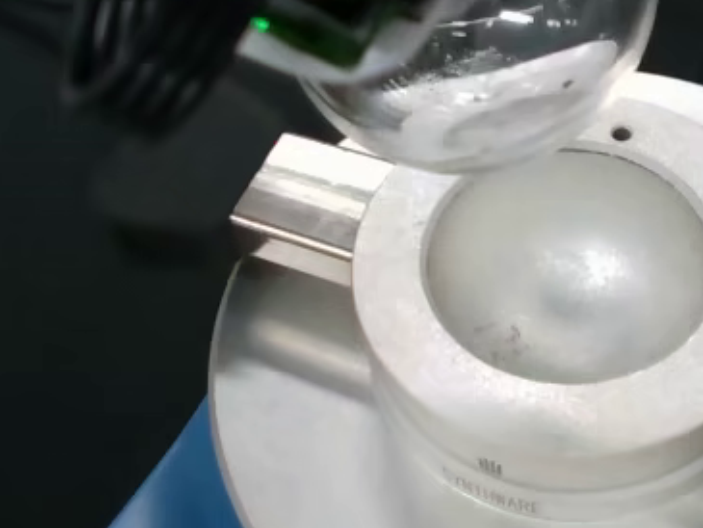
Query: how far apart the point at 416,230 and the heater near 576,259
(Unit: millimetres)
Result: 32 millimetres.
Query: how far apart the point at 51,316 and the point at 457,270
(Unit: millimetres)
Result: 188 millimetres.
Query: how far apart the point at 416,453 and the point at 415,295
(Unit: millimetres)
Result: 31 millimetres.
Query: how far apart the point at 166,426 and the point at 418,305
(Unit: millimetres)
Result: 153 millimetres.
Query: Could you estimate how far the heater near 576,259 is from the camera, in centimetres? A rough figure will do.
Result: 22 centimetres.
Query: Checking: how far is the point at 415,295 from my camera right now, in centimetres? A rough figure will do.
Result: 21 centimetres.
